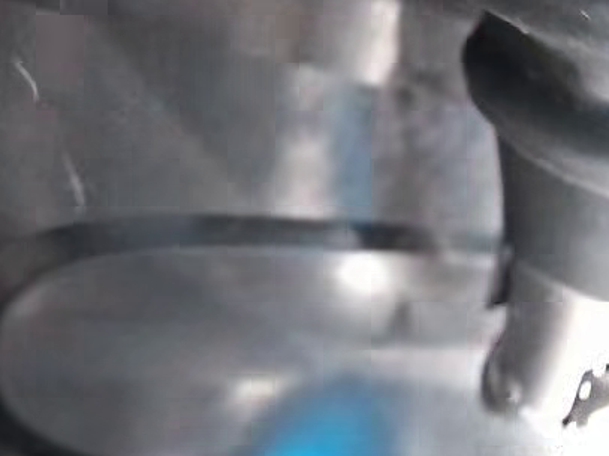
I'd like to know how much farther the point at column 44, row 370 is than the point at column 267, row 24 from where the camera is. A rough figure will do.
around 42 millimeters
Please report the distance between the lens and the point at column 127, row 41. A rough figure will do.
around 94 millimeters
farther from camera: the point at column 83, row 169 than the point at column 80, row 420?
no
